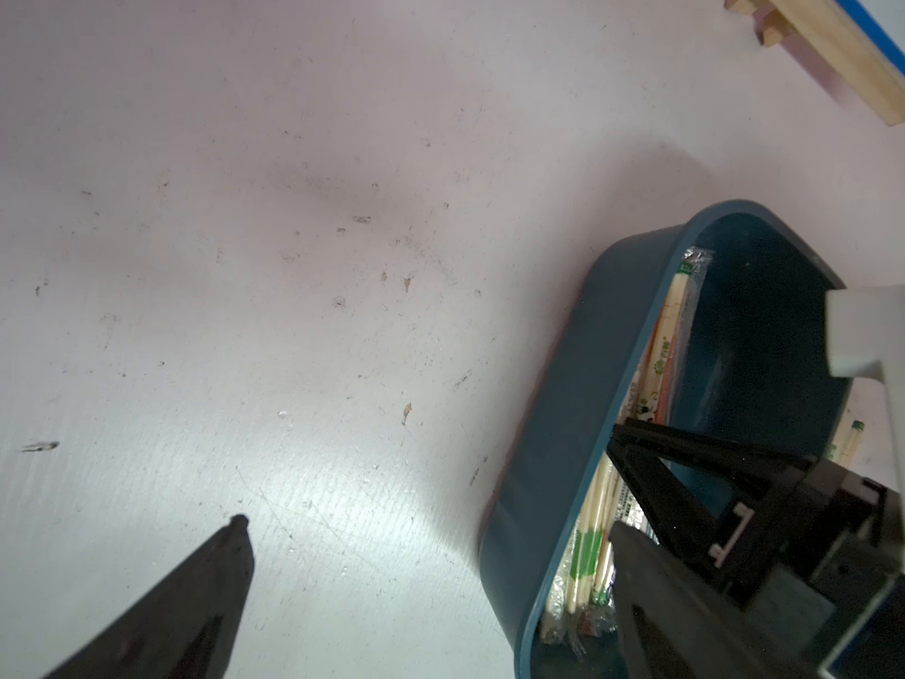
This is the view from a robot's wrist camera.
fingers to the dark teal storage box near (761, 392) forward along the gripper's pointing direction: 14.6 centimetres
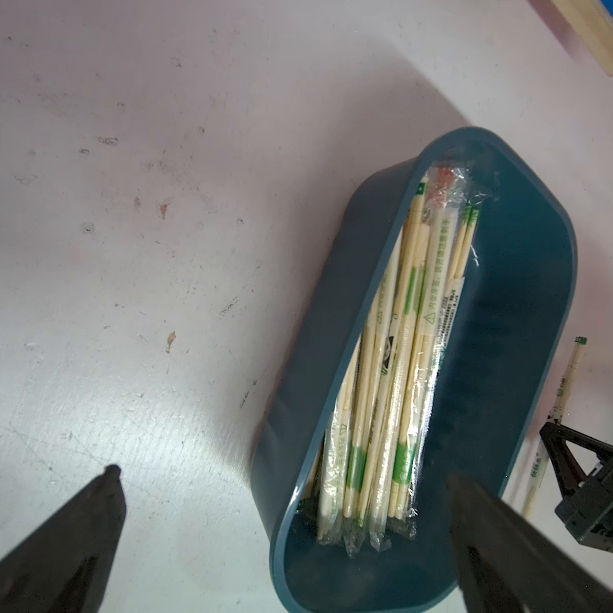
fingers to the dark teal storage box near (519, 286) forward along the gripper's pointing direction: 16.7 centimetres
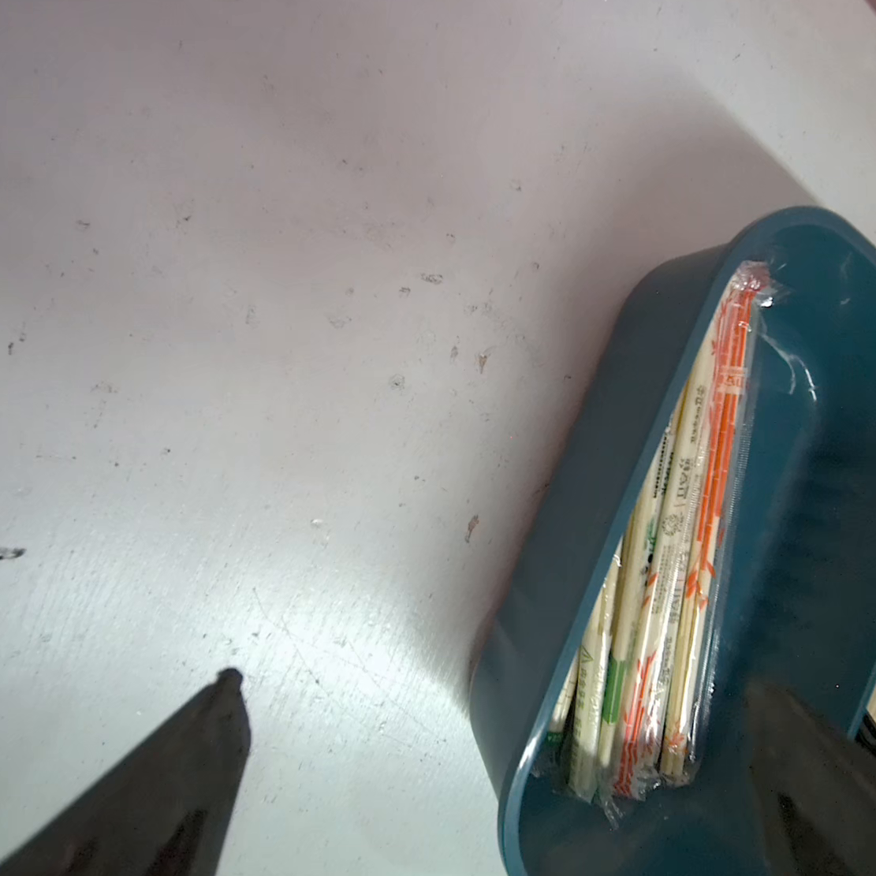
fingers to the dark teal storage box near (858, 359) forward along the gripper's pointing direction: 17.6 centimetres
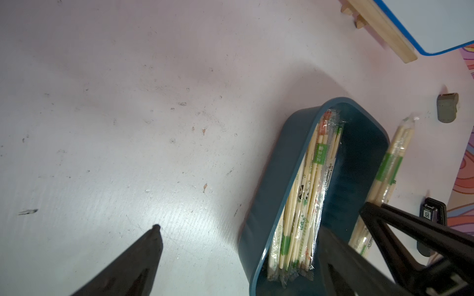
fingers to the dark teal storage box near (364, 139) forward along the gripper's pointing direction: 16.1 centimetres
